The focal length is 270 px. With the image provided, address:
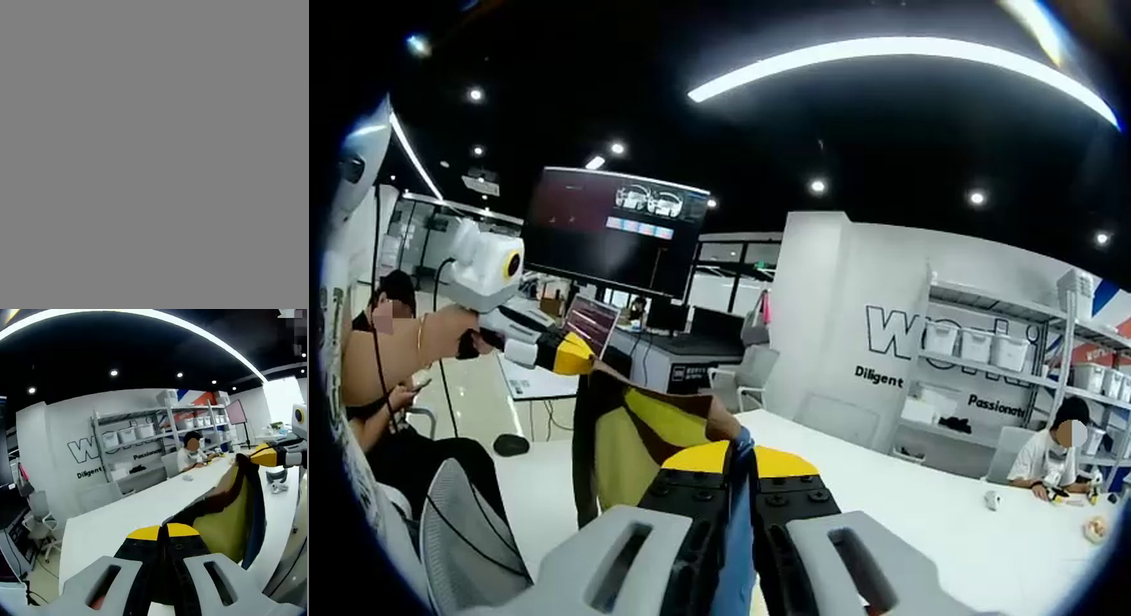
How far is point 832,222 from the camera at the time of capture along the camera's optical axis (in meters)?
2.750

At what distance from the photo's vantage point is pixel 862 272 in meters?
2.697

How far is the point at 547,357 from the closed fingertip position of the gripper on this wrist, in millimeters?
192

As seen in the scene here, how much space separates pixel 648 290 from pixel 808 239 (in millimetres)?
2520

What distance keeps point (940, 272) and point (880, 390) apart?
4.568ft

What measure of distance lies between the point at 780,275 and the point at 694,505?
303.9 cm

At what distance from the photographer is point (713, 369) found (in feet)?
8.522

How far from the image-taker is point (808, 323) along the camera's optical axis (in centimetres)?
276.8

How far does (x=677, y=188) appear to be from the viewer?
2.394ft

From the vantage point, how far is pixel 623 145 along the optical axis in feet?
9.862

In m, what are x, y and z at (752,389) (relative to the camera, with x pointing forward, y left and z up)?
(2.162, -0.137, -0.556)

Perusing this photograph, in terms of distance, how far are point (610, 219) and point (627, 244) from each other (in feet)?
0.319

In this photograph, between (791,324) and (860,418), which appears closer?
(860,418)

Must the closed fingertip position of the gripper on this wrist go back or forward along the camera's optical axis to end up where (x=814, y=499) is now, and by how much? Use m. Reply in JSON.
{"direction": "back", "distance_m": 0.064}

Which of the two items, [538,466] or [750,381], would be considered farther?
[750,381]

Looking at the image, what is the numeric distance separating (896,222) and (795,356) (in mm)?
1914

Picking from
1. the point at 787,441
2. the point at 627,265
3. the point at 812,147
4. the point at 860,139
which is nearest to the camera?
the point at 627,265

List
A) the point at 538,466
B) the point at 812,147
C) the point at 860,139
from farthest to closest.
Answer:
the point at 812,147 > the point at 860,139 > the point at 538,466

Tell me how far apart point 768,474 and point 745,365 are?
8.518ft

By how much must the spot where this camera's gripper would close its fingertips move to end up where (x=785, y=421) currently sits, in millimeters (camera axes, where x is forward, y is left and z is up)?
(1078, -226, -418)

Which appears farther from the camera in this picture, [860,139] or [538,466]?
[860,139]

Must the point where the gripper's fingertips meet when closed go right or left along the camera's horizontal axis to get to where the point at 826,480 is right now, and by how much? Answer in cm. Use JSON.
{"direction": "right", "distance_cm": 27.0}

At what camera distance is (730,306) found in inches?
166.37

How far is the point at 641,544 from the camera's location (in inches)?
1.93

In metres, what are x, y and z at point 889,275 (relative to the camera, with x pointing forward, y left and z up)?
(2.533, -1.628, 0.492)

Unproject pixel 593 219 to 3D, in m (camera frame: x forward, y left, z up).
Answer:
(0.695, 0.429, 0.306)

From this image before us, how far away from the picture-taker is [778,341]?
9.530 feet
